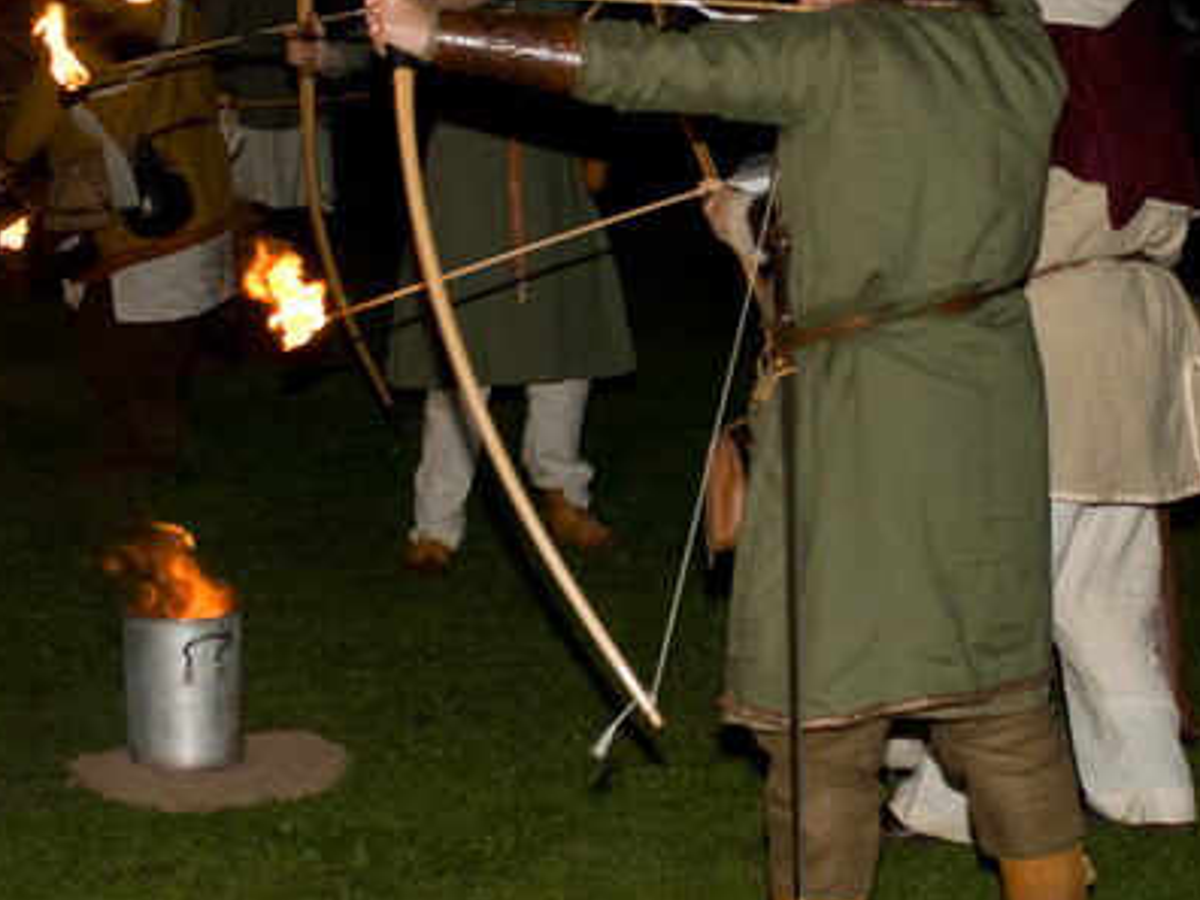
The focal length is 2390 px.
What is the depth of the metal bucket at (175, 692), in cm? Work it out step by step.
Edges: (182, 620), (182, 772)
True size ≈ 33.0 cm
Size in pixels = 772 - 620 = 152 px
Depth = focal length · true size / size in pixels = 2390 · 33.0 / 152 = 518.9 cm
